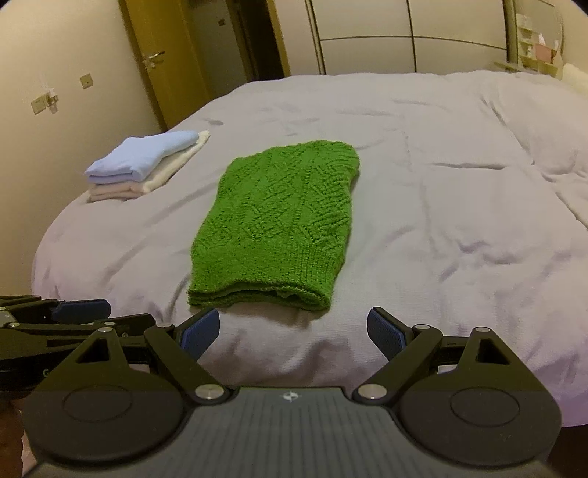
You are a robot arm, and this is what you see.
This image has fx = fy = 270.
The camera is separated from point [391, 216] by 347 millimetres.
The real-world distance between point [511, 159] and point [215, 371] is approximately 649 millimetres.
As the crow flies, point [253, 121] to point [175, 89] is 1494 millimetres.
